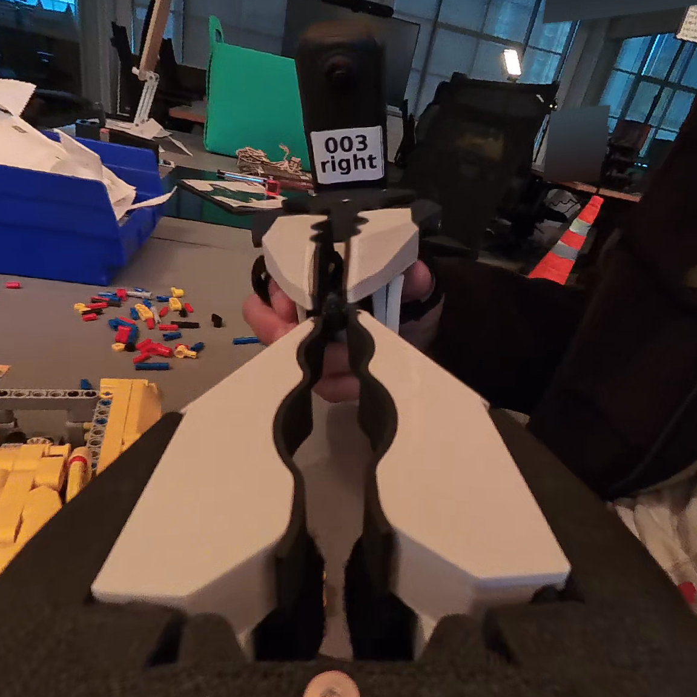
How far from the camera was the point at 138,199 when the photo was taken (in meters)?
0.616

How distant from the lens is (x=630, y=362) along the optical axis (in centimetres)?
31.5

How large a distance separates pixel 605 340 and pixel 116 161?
57.4cm

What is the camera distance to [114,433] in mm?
228

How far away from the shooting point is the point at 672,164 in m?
0.321

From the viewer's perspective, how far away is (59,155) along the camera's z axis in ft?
1.612

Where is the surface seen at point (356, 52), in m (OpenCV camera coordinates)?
(0.004, -0.144, 0.244)

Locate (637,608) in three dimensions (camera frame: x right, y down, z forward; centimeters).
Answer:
(3.7, 3.3, 6.2)

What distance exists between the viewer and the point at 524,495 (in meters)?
0.077

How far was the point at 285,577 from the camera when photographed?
7.0cm

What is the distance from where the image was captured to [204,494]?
0.077 m

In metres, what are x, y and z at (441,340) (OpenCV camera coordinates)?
(0.070, -0.005, 0.370)

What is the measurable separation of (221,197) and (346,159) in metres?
0.665

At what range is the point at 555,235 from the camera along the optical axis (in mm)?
4172
